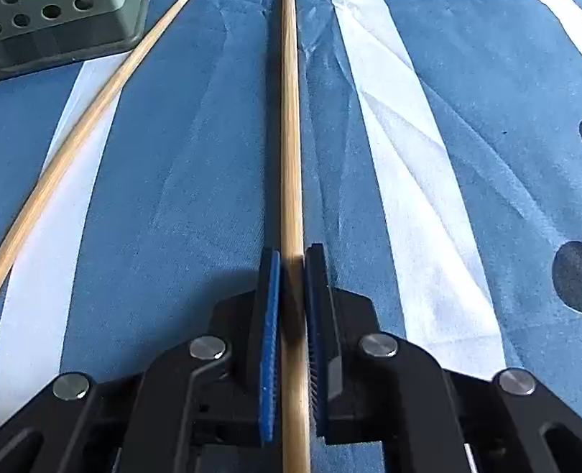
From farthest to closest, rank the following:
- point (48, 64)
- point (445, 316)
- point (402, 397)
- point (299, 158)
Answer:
1. point (48, 64)
2. point (299, 158)
3. point (445, 316)
4. point (402, 397)

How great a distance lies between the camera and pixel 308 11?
206 millimetres

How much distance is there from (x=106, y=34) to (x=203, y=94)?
0.227 ft

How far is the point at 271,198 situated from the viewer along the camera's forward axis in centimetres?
15.1

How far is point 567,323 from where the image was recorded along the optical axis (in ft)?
0.394

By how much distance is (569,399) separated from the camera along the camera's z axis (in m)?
0.108

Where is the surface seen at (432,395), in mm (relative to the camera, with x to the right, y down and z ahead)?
(24, 28, 71)

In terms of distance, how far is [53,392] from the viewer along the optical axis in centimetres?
6.9

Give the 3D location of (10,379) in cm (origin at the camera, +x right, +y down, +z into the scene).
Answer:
(-9.0, 5.2, 12.0)

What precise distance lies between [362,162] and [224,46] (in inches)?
3.69

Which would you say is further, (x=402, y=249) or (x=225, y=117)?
(x=225, y=117)

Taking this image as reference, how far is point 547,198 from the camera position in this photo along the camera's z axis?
0.469 ft

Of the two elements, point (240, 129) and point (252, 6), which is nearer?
point (240, 129)

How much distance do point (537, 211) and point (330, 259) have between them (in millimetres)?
76

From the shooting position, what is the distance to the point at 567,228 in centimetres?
13.6

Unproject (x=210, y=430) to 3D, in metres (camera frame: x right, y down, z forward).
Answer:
(-0.014, 0.036, 0.074)

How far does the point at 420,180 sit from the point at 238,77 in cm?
9.0

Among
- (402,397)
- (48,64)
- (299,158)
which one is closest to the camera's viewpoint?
(402,397)

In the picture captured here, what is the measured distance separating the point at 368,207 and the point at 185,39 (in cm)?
12.9

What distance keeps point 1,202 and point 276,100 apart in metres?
0.124

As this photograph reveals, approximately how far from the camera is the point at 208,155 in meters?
0.161

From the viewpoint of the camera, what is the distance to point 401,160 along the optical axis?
0.512 feet

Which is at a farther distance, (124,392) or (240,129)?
(240,129)
